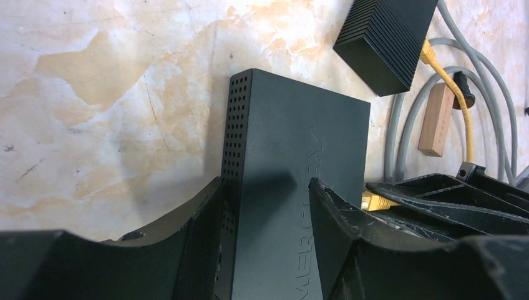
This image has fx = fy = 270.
Relative to the fingertips, is the yellow plug at pixel <375, 202> or the ribbed black switch box at pixel <382, 34> nearer?
yellow plug

